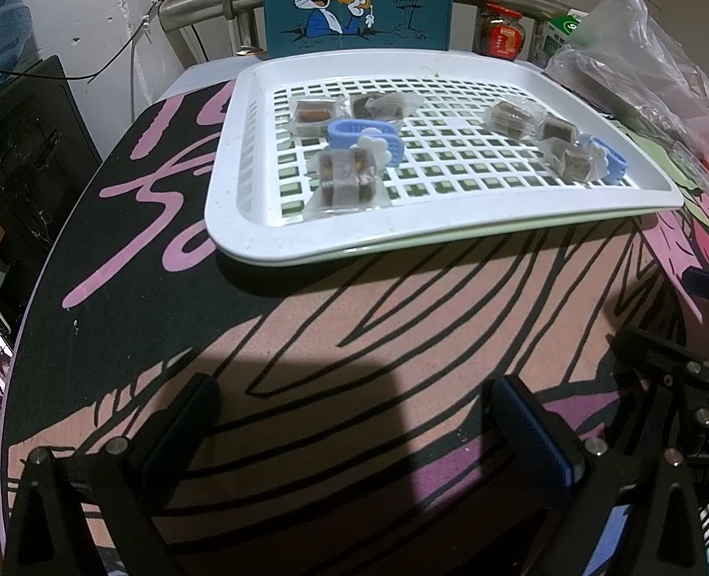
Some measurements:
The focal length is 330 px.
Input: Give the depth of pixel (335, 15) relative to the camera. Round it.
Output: 0.32m
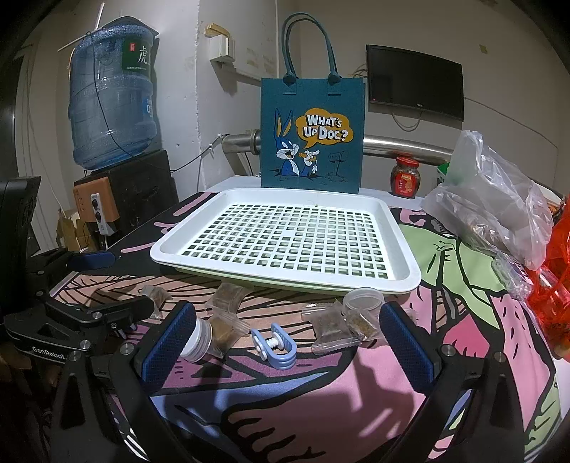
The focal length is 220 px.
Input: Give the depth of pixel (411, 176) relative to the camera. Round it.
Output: 0.47m
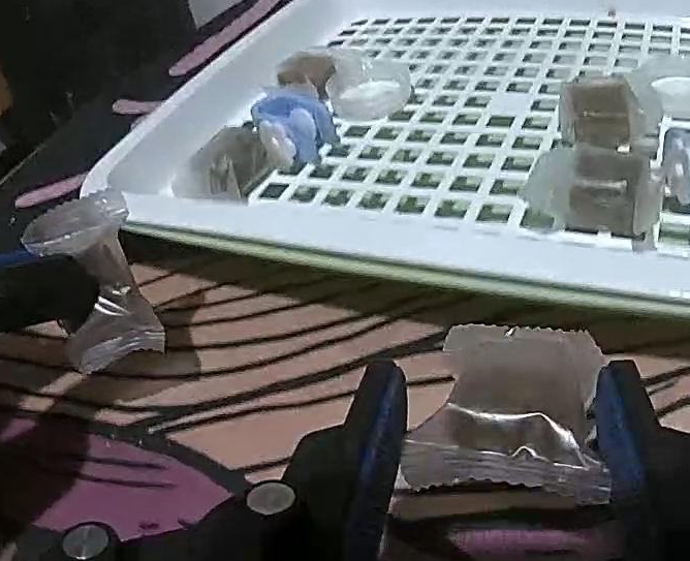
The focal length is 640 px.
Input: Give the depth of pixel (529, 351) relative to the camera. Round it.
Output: 0.13m
